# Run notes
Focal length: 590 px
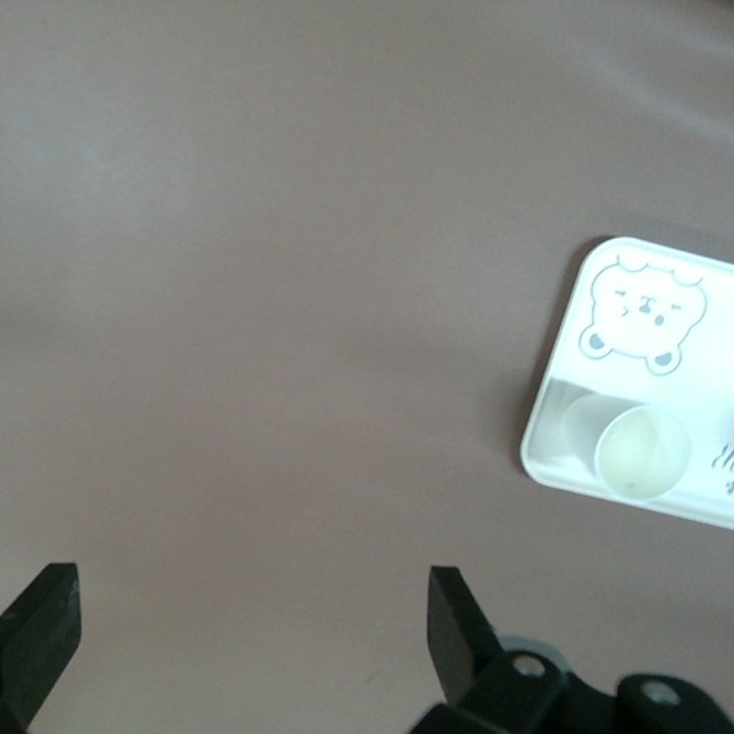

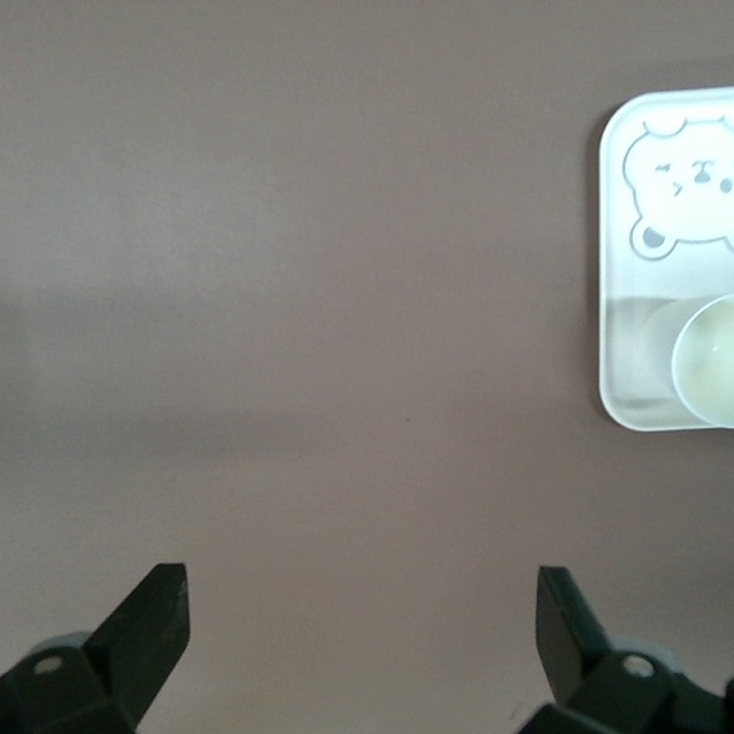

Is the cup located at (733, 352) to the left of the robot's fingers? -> No
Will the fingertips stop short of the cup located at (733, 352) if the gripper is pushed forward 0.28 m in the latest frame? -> No
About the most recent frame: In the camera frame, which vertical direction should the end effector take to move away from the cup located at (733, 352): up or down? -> Down
